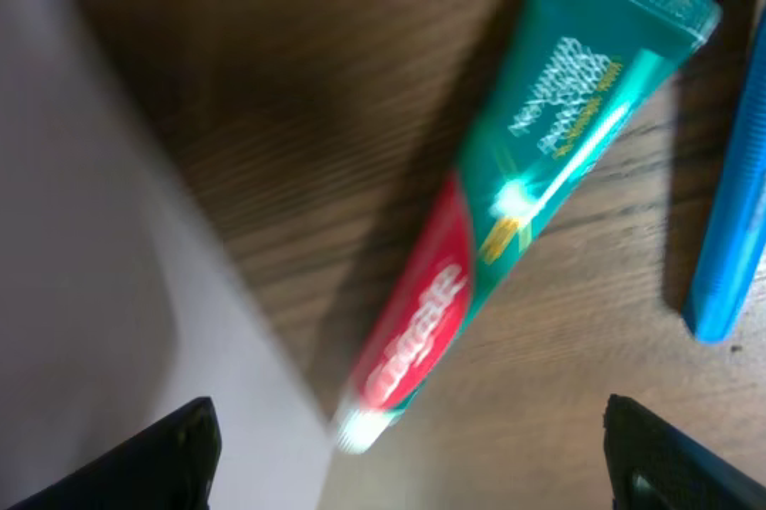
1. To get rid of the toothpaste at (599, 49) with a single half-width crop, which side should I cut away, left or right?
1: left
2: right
2
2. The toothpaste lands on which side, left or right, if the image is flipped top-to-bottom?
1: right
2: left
1
